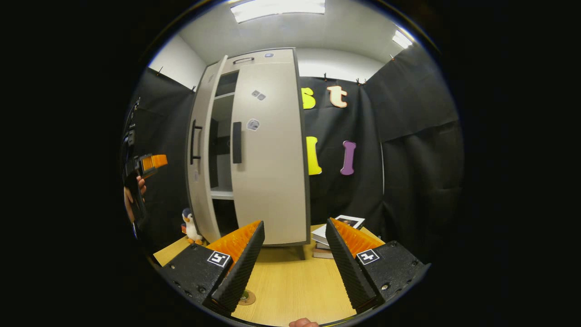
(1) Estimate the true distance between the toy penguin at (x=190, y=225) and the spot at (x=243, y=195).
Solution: Approximately 16.1 in
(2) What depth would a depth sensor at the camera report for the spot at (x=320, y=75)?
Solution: Approximately 33.8 in
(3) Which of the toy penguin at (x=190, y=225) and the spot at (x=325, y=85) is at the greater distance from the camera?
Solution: The spot at (x=325, y=85)
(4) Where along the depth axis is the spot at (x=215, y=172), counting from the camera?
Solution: Approximately 29.3 in
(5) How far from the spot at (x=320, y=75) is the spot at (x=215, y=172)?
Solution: Approximately 48.2 in
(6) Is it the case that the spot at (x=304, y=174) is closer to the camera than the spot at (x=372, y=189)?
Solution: Yes
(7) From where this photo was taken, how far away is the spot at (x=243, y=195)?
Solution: Approximately 14.7 in
